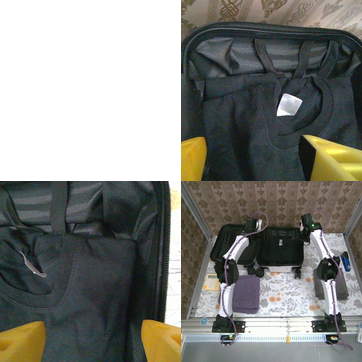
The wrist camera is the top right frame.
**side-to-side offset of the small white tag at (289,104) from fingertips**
Right: 6 cm

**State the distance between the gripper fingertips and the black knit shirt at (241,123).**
11 cm

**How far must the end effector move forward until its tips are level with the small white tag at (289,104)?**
13 cm

